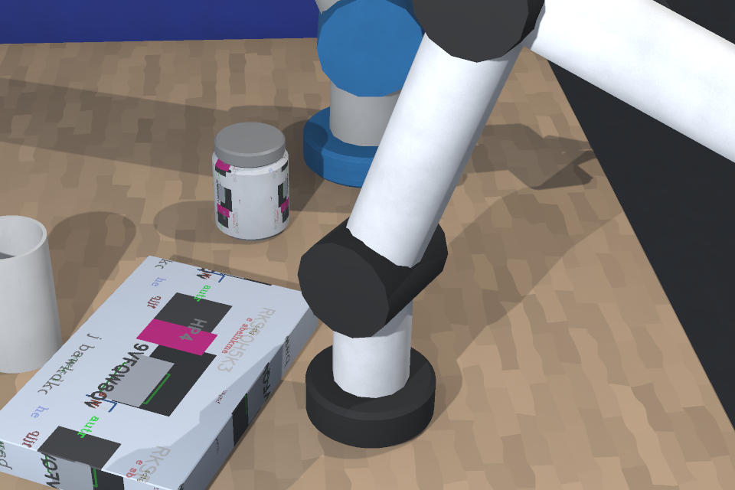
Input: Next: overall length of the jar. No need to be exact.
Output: 11 cm
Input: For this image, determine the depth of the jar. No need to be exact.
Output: 112 cm
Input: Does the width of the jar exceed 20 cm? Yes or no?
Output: No
